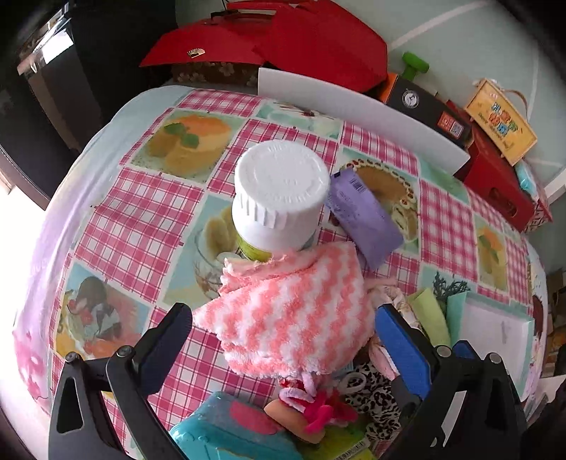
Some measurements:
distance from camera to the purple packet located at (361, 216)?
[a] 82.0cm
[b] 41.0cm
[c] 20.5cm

[c]

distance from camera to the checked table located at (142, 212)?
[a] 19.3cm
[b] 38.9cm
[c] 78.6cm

[a]

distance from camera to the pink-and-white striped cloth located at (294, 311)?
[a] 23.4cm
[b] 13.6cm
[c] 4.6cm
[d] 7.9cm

[b]

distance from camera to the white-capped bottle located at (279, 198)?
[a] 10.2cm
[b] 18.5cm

[a]

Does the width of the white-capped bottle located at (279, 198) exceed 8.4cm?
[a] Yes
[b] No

[b]

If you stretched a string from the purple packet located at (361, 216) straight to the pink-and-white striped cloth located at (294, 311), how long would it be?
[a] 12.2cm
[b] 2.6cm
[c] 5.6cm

[a]

